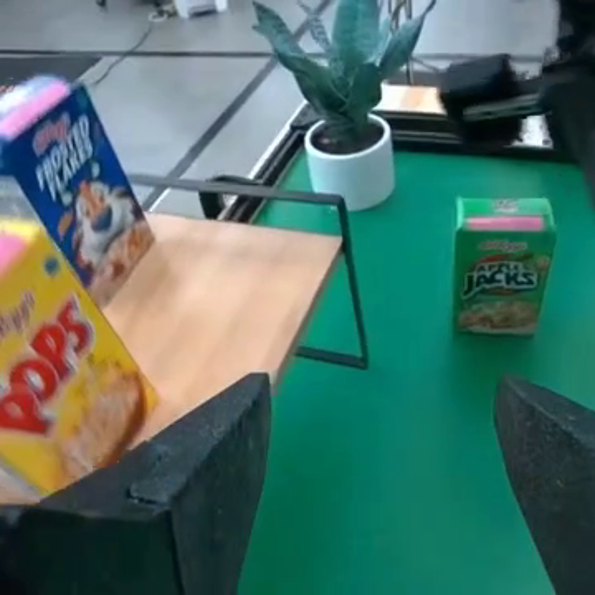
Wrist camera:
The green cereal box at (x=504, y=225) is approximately 0.07 meters in width.
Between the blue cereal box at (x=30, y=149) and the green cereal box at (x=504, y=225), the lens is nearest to the blue cereal box.
